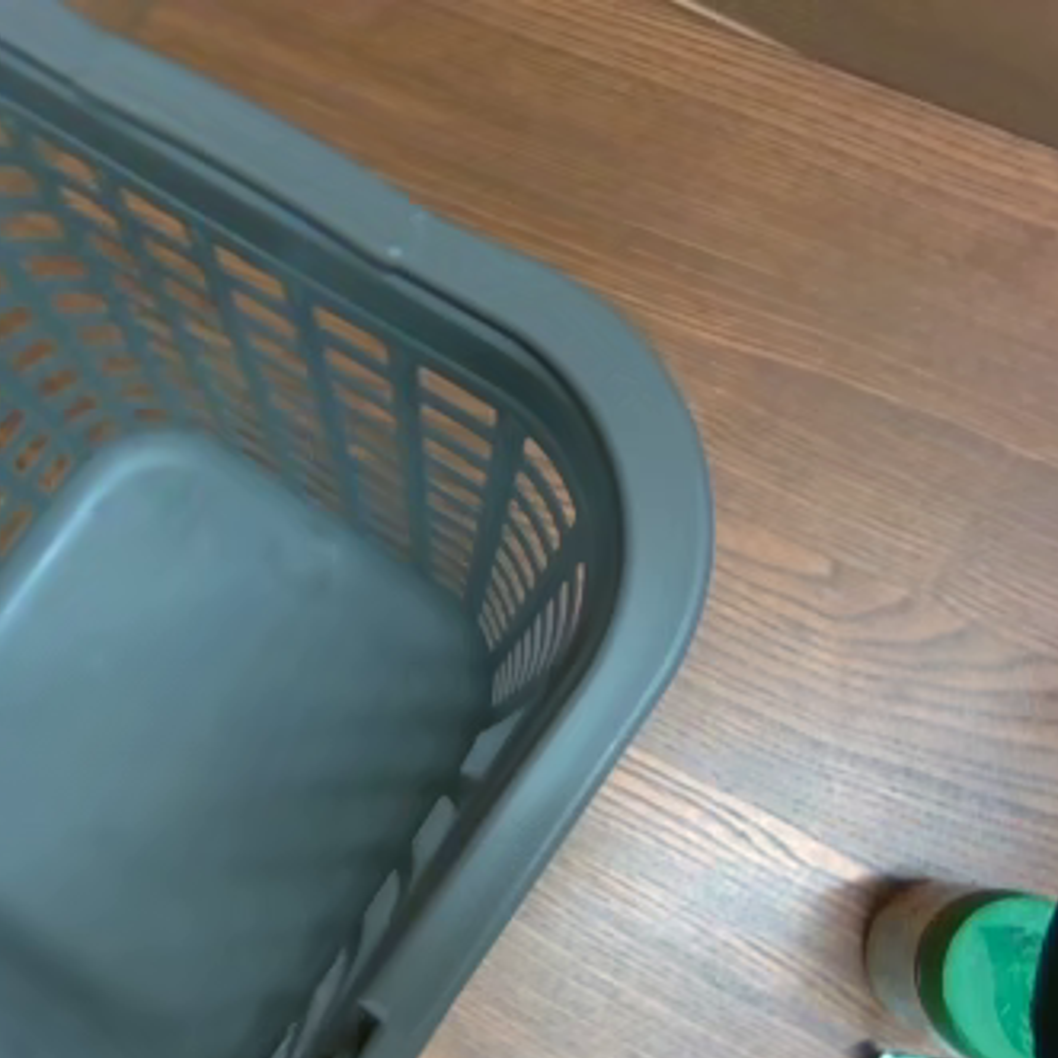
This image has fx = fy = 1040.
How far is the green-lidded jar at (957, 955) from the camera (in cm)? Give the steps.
Physical span ≈ 6.0 cm
Endpoints: (948, 1048), (964, 886)
Apparent span = sqrt((964 - 948)^2 + (1048 - 886)^2) = 163 px
Distance from the camera = focal length * physical span / apparent span = 1040 * 6.0 / 163 = 38.3 cm
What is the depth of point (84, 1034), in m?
0.454
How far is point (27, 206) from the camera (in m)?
0.346
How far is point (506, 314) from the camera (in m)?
0.237
